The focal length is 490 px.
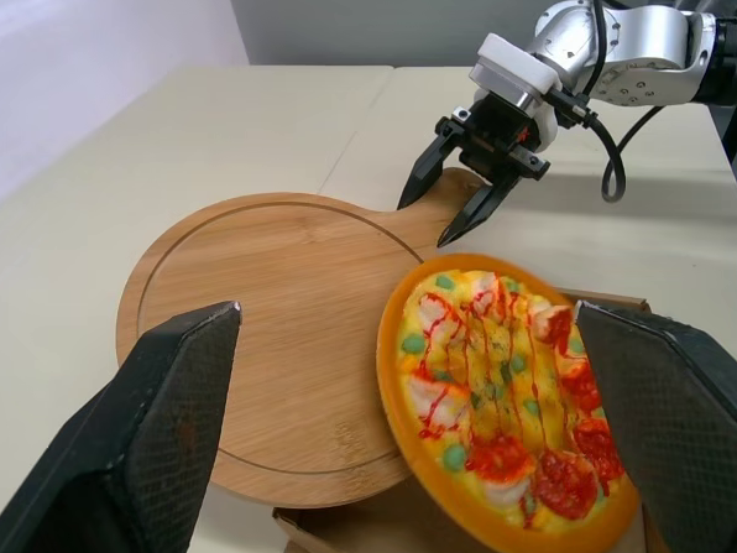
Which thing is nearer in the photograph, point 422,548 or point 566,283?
point 422,548

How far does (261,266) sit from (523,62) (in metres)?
0.19

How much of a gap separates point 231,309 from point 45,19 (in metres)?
0.74

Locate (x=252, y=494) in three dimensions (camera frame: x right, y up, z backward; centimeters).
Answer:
(-5.2, -9.7, -21.9)

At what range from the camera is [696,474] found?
0.07 m

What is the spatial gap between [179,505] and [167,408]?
0.02 metres

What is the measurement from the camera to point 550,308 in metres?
0.29

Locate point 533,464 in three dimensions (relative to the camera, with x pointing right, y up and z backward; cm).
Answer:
(7.9, -9.0, -23.5)

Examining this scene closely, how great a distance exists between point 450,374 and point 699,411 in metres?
0.20

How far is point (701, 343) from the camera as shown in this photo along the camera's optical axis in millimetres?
71

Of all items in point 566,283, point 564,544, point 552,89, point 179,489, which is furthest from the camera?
point 566,283

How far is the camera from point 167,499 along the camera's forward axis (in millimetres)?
66

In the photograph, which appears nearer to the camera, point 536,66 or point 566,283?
point 536,66

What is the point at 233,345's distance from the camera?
0.320 feet

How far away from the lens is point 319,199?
0.34 m

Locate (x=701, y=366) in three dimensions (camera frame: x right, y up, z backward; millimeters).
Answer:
(46, -12, -67)

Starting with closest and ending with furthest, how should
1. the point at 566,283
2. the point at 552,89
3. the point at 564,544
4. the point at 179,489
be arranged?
the point at 179,489, the point at 564,544, the point at 552,89, the point at 566,283

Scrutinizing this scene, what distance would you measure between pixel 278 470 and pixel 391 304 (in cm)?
10.2

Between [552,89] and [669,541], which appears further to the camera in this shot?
[552,89]

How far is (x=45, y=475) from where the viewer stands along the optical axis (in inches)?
2.23

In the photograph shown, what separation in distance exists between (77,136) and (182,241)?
1.744ft

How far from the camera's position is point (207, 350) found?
81mm

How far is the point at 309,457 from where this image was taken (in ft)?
0.78
